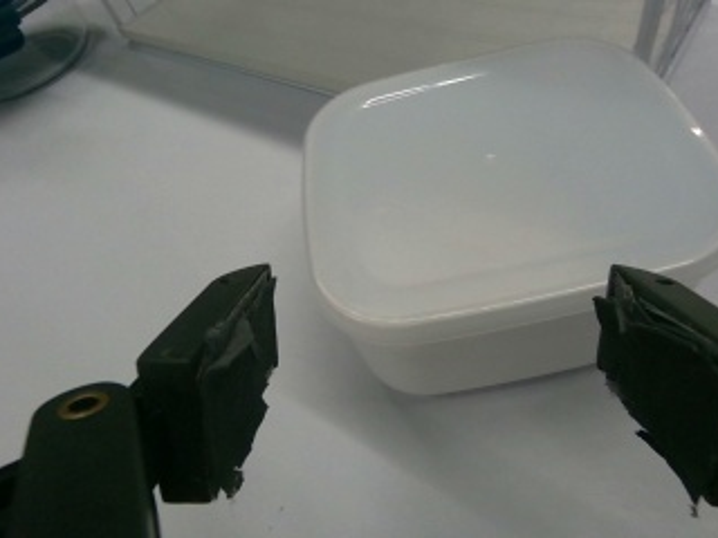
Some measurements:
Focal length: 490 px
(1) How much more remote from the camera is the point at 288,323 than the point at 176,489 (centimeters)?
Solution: About 14 cm.
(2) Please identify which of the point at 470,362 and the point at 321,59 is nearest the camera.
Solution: The point at 470,362.
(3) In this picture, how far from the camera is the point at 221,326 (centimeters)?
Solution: About 8 cm.
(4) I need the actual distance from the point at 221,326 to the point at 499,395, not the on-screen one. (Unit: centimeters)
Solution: About 13 cm.
